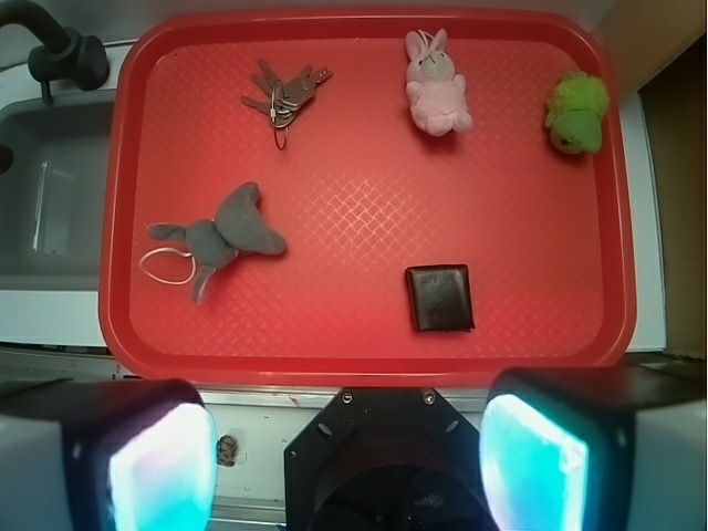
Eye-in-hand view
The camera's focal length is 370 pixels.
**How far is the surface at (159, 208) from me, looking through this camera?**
30.4 cm

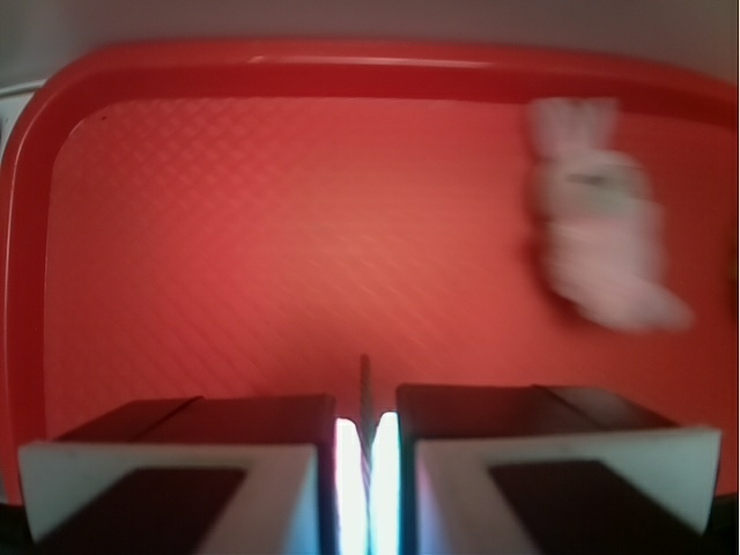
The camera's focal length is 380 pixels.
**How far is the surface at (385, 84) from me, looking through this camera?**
17.3 cm

